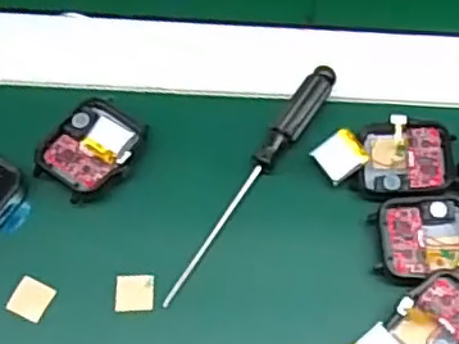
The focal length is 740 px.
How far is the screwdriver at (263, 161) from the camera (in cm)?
33.4
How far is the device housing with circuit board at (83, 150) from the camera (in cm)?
33.6
